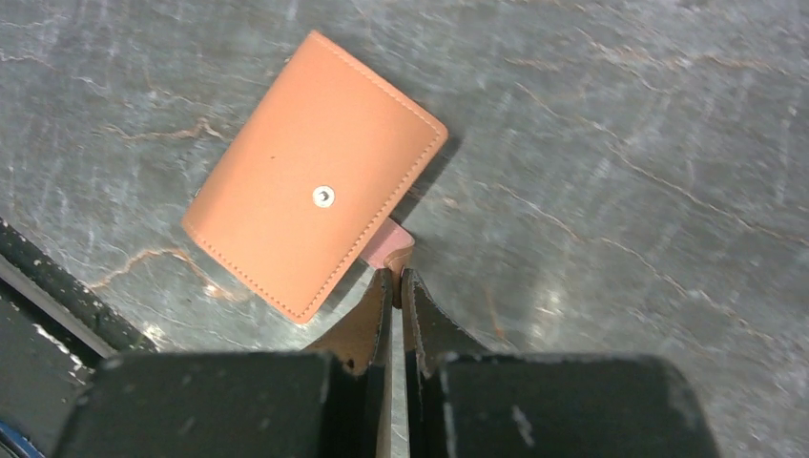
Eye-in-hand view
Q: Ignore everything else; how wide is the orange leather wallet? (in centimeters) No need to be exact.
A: Maybe 10cm.
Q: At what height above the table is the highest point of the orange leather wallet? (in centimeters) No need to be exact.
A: Its top is 2cm up.
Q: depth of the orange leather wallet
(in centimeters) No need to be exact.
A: About 17cm from the camera.
